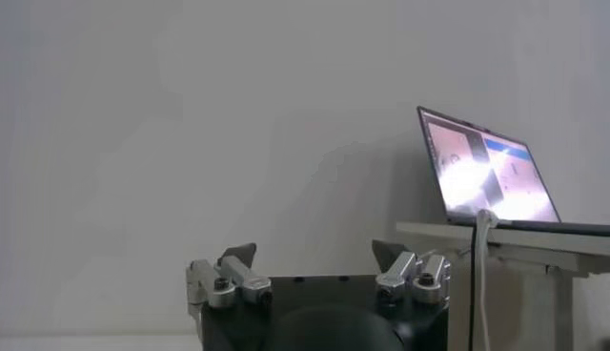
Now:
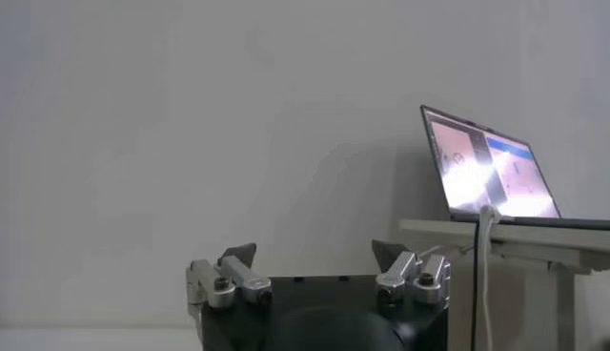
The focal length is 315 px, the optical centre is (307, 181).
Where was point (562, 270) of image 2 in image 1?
[560, 273]
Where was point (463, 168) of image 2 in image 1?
[460, 169]
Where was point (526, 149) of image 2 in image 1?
[524, 149]
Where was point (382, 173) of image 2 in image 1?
[379, 174]
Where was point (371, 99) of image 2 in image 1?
[367, 100]
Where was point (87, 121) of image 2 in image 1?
[78, 124]
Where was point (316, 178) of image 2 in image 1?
[313, 181]
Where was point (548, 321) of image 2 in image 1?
[546, 325]
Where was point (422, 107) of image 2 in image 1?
[419, 108]
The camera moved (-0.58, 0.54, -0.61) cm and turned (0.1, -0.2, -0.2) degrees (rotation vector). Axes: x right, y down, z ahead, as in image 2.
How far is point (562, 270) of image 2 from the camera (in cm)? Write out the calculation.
In image 1: (560, 273)
Lens distortion: small
Corrected for the turn = (560, 273) rotated by (-0.1, 0.2, 0.2) degrees = (562, 275)
Shift in y = 275 − 270 = 5 px, too small to triangulate
Depth by eye ≈ 44.6 cm
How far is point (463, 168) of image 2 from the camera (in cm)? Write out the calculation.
In image 1: (460, 169)
Lens distortion: small
Corrected for the turn = (460, 169) rotated by (-0.1, 0.2, 0.2) degrees = (461, 170)
Shift in x = 461 − 463 = -2 px, too small to triangulate
Depth by eye ≈ 62.3 cm
